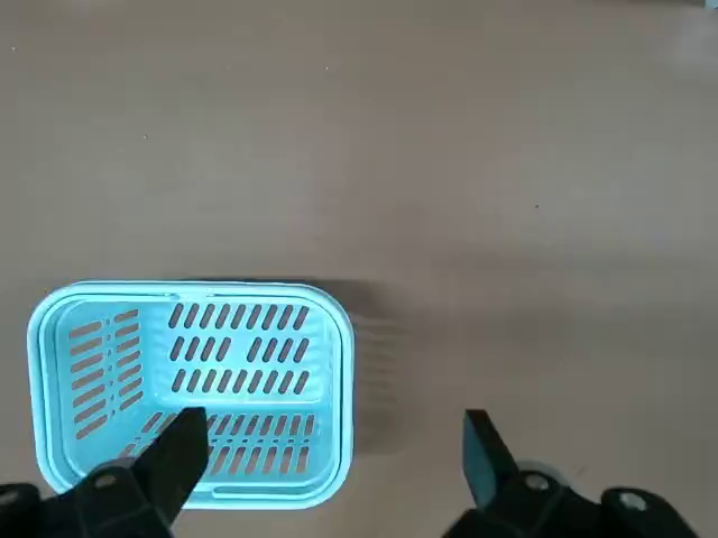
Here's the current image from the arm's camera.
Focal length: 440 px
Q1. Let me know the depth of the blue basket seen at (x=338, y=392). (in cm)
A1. ~43.7 cm.

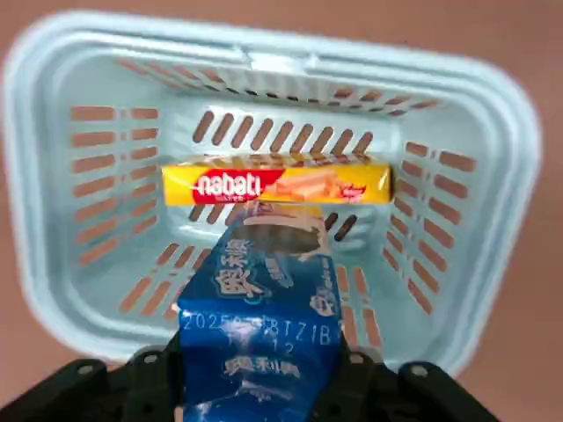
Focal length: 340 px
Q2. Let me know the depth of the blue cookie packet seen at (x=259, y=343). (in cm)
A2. ~11.3 cm.

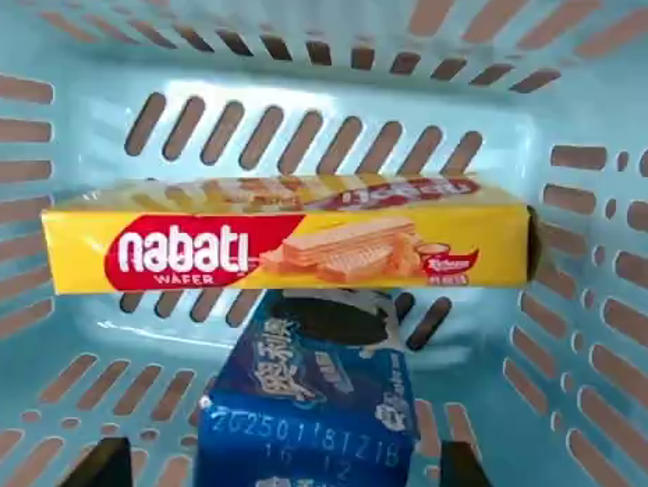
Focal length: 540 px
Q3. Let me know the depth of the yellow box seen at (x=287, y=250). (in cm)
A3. ~21.3 cm.

